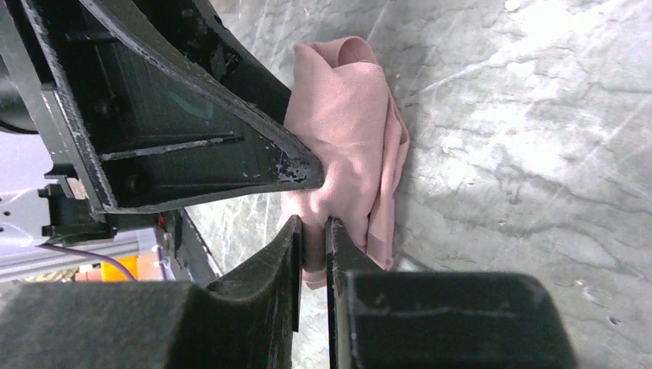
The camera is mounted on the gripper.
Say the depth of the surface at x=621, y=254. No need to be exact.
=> 87 millimeters, roughly.
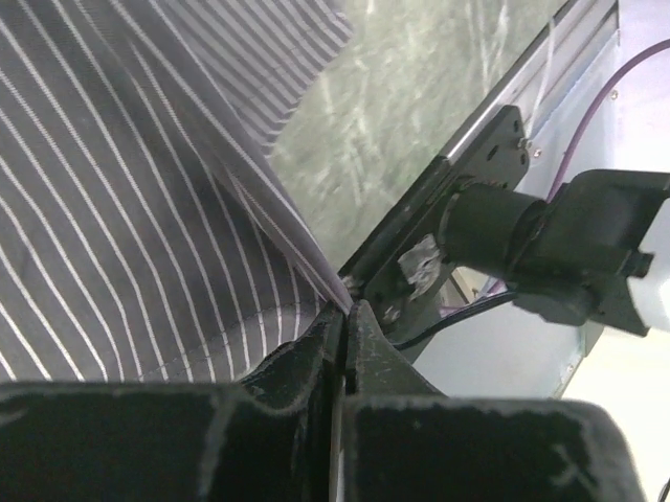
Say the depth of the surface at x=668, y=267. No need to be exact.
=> 198 millimeters, roughly.
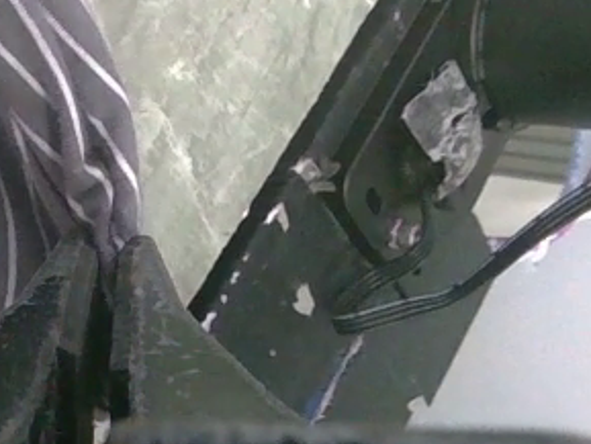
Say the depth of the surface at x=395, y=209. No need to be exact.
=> 302 millimeters, roughly.
